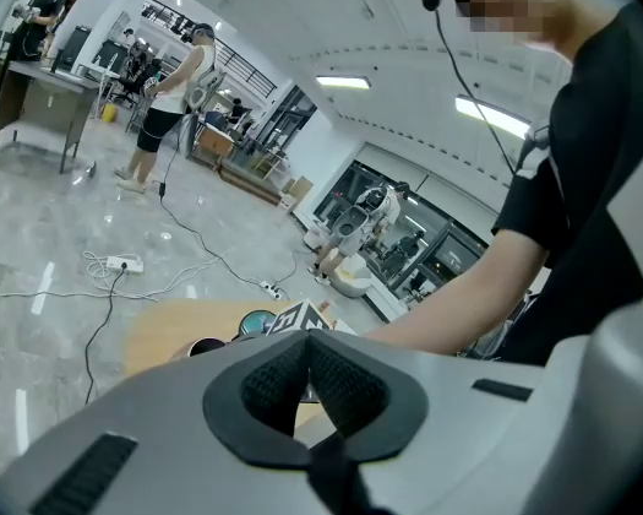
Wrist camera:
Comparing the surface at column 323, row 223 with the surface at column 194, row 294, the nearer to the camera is the surface at column 194, row 294.
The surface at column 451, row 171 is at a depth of 8.6 feet.
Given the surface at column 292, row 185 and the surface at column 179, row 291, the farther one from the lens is the surface at column 292, row 185.
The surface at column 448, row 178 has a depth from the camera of 8.7 feet.
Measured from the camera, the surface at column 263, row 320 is 1.2 feet away.
